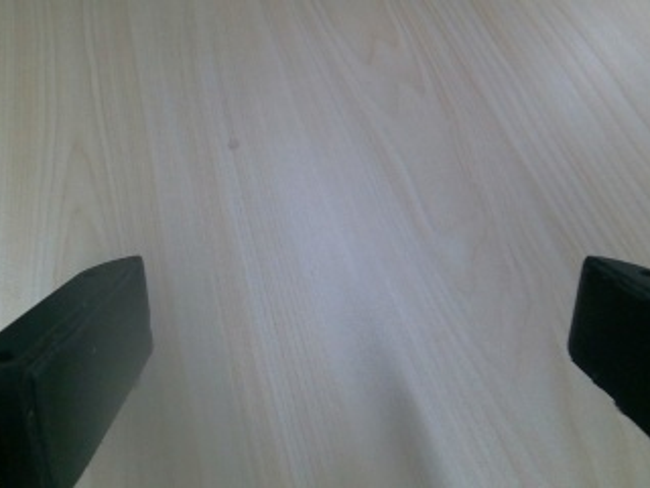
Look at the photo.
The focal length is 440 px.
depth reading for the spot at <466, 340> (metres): 0.184
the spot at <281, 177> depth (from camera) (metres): 0.219
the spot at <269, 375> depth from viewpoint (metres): 0.177
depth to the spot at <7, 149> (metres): 0.228
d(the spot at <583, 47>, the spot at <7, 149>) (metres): 0.327
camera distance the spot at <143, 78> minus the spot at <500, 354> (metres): 0.067
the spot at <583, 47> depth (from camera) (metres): 0.260
